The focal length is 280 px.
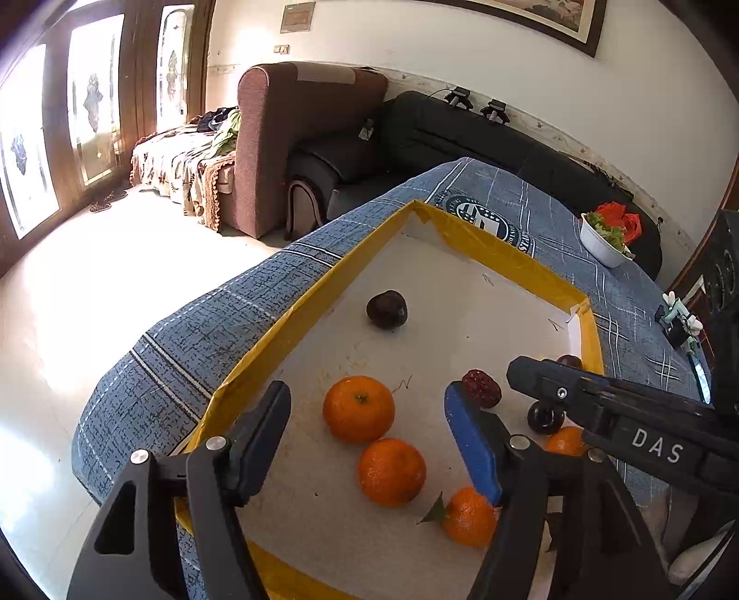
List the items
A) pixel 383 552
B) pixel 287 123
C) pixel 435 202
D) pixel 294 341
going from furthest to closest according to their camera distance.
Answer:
pixel 287 123 > pixel 435 202 > pixel 294 341 > pixel 383 552

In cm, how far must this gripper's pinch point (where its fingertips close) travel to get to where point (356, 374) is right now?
4.6

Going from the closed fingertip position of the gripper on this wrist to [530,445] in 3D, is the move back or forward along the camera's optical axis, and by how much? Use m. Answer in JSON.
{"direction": "back", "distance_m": 0.061}

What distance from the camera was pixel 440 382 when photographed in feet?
0.615

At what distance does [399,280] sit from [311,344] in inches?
3.98

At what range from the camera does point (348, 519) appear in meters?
0.116

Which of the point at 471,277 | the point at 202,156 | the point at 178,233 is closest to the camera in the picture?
the point at 471,277

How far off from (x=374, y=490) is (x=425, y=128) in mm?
1622

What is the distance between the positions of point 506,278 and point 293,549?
30.5 centimetres

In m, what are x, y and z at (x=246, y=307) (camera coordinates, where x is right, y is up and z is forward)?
(-0.085, 0.002, 0.186)

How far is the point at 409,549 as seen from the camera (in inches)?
4.30

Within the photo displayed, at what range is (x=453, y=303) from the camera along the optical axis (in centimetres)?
24.3

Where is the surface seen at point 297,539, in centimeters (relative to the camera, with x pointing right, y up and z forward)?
(-3.5, -11.3, 10.3)

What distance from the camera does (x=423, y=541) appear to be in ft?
0.371

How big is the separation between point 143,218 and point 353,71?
1610 mm

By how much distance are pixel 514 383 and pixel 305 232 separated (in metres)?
1.386

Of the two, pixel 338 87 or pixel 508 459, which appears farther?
pixel 338 87

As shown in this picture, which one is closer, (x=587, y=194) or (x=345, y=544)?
(x=345, y=544)

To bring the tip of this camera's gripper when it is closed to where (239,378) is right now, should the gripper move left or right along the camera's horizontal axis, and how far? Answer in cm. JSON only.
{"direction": "left", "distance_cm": 6.0}

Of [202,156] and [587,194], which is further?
[202,156]

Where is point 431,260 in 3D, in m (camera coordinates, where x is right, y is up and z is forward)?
(0.063, 0.050, 0.274)

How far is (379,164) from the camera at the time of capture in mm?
1344

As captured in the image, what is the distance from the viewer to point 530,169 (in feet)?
3.821

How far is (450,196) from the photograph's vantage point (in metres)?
0.400

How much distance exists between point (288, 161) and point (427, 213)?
1.183 m

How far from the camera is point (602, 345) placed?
0.862 ft

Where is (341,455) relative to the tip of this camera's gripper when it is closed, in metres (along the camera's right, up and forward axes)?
(-0.014, -0.044, 0.009)
